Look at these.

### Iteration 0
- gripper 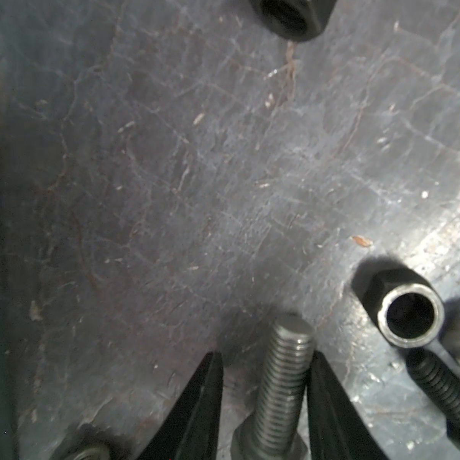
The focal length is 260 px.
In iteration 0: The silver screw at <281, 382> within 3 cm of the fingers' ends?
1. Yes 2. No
1. Yes

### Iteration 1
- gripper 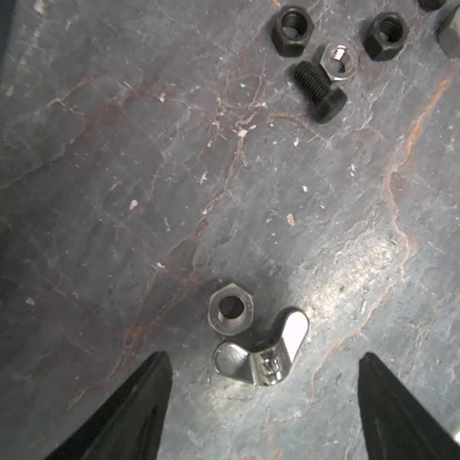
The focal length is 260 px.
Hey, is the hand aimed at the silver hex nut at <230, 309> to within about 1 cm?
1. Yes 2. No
2. No
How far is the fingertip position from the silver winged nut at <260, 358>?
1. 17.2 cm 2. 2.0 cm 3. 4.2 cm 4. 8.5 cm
3. 4.2 cm
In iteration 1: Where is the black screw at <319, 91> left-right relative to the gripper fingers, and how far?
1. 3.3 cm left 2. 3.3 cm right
2. 3.3 cm right
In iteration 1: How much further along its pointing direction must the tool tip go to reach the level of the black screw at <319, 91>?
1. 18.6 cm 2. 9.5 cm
2. 9.5 cm

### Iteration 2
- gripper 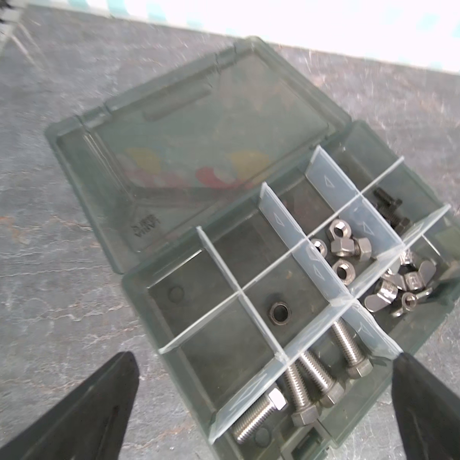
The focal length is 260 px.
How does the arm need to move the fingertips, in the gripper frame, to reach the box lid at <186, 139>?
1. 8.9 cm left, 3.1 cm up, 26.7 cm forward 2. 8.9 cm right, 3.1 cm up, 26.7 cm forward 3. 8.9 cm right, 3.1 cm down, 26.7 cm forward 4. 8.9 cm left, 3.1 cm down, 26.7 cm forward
1. 8.9 cm left, 3.1 cm up, 26.7 cm forward
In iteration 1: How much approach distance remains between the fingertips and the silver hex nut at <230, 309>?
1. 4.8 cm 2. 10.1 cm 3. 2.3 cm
1. 4.8 cm
